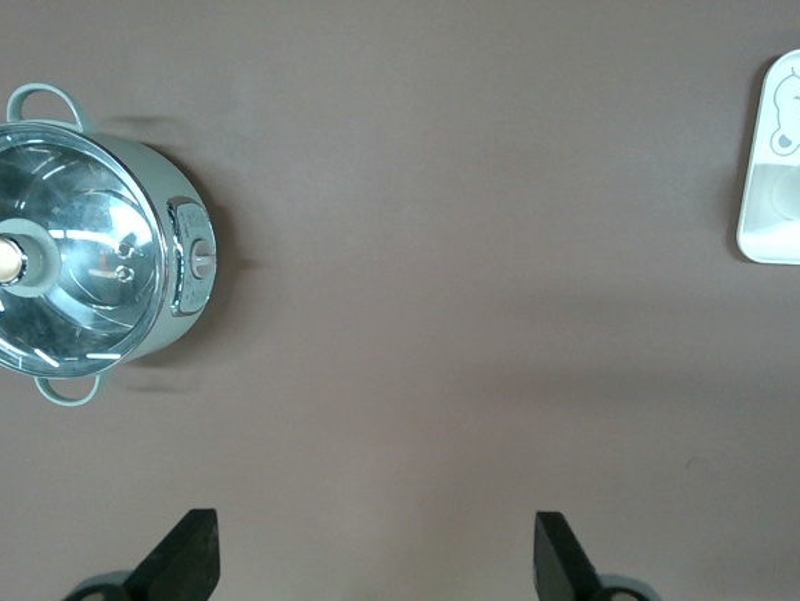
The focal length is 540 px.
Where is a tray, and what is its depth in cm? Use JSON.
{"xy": [759, 208], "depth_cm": 59.4}
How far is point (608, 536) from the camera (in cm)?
68.9
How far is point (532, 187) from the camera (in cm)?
60.4
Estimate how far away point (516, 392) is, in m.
0.654
